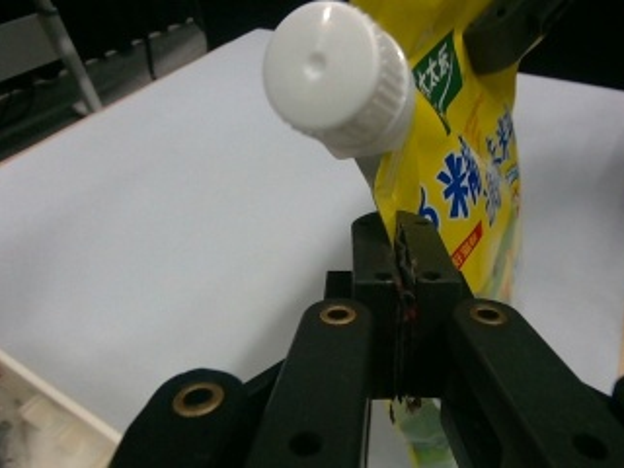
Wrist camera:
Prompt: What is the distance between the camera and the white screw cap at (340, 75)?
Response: 8 cm

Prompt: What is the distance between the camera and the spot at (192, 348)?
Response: 25 cm

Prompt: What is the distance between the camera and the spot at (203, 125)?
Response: 42 cm

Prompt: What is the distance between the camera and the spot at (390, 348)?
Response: 8 cm

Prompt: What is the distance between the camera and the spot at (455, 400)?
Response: 8 cm

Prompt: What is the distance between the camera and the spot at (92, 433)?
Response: 20 cm

